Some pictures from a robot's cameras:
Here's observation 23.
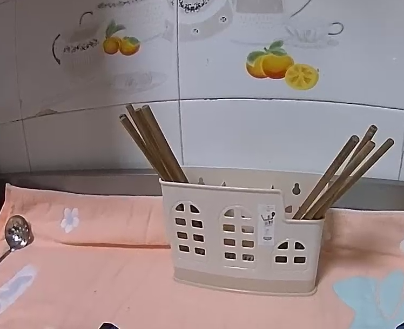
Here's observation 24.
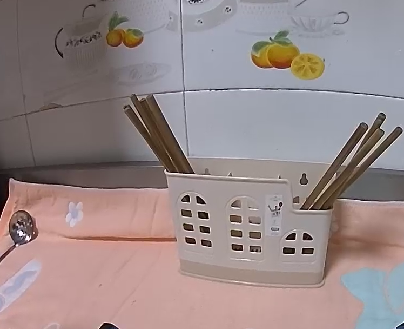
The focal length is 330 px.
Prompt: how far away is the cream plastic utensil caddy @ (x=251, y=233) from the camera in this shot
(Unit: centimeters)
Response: 37.1 centimeters

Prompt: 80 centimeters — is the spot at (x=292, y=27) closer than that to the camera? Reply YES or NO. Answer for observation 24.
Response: YES

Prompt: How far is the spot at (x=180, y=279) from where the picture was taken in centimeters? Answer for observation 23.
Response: 43.0 centimeters

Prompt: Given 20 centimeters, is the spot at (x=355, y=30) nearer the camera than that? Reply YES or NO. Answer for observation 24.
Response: NO

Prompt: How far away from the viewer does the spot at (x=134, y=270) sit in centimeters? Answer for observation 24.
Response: 44.2 centimeters

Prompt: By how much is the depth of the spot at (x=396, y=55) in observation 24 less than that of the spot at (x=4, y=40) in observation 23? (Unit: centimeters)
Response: 16.1 centimeters

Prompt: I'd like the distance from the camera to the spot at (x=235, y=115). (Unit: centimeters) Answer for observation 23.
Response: 47.8 centimeters

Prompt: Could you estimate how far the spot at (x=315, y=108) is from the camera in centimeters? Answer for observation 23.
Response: 44.3 centimeters

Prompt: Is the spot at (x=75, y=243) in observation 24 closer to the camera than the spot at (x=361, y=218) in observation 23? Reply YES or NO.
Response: NO

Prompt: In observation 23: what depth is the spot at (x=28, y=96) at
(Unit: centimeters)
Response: 56.6 centimeters

